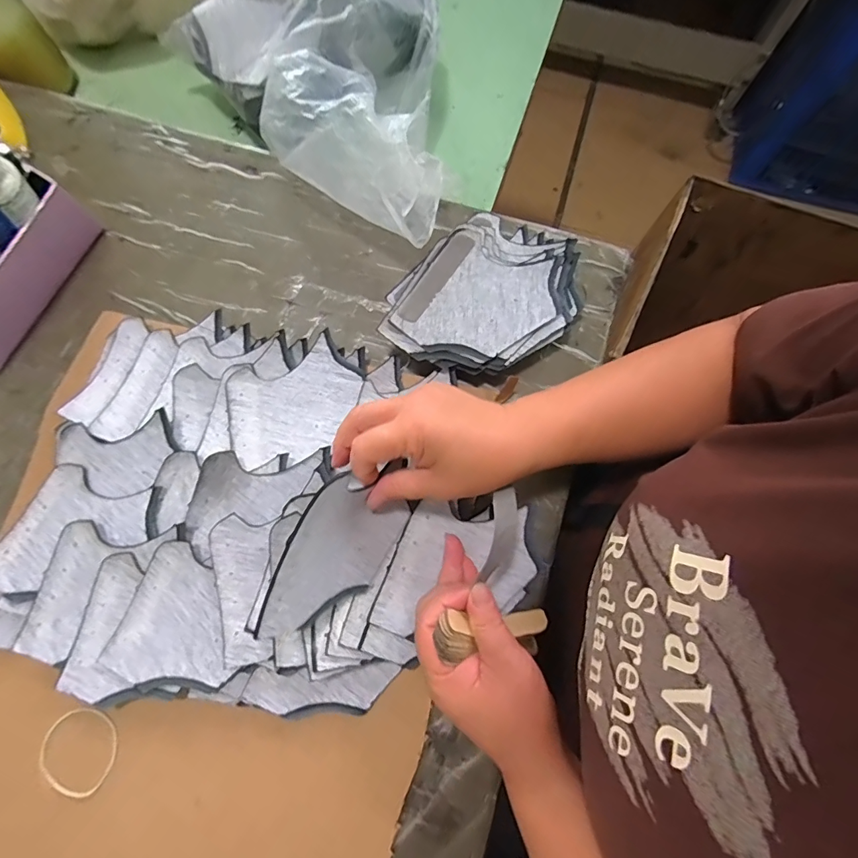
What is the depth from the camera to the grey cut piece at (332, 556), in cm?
29.7
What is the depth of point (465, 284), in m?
0.359
